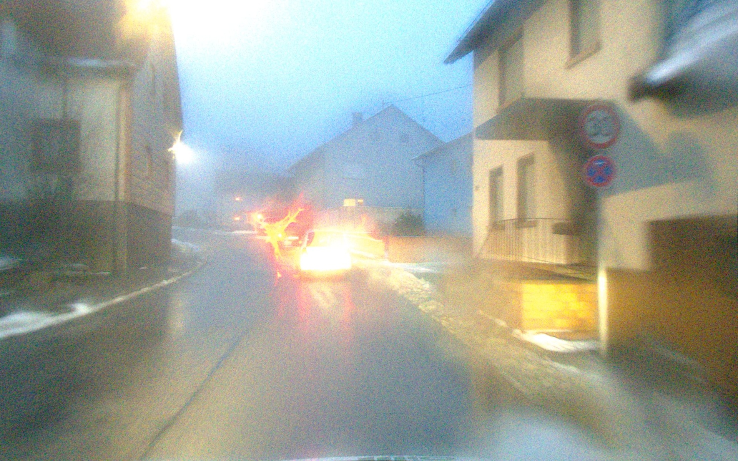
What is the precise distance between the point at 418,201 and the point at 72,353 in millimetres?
43322

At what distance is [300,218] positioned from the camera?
48.3m

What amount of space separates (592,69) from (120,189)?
13.5 meters

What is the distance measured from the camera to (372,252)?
29.8 meters

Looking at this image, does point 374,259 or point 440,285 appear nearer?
point 440,285

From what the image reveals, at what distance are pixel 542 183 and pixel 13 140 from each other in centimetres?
1326

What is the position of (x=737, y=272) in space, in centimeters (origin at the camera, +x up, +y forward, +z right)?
(-49, 694, 405)

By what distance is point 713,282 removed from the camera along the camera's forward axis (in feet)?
23.2

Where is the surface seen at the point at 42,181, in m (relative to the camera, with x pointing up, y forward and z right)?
(1.20, 17.53, -9.40)

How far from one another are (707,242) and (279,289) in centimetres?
1049

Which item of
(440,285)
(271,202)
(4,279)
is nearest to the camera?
(4,279)

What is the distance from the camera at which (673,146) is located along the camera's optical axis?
7.83 m

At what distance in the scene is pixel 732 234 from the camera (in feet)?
22.7

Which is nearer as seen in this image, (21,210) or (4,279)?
(4,279)

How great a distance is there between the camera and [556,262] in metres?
11.1

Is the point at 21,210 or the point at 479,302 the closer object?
the point at 479,302

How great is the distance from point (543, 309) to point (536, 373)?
8.78 feet

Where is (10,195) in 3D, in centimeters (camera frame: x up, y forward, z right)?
(84, 1741, -1024)

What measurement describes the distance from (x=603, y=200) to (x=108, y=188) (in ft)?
45.5

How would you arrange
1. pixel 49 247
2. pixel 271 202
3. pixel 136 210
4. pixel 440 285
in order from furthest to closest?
pixel 271 202 → pixel 136 210 → pixel 440 285 → pixel 49 247

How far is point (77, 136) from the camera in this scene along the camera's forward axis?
1740 cm

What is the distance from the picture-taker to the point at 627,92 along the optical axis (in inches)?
298

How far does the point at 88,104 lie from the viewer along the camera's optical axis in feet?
58.5
